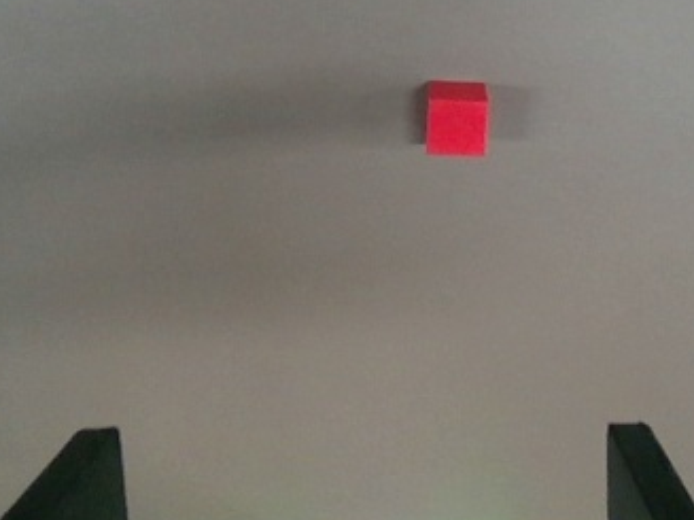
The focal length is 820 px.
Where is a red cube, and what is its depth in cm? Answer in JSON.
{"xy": [457, 115], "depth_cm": 47.7}
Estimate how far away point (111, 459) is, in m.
0.14
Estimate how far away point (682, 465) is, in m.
0.62
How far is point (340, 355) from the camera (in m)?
0.58
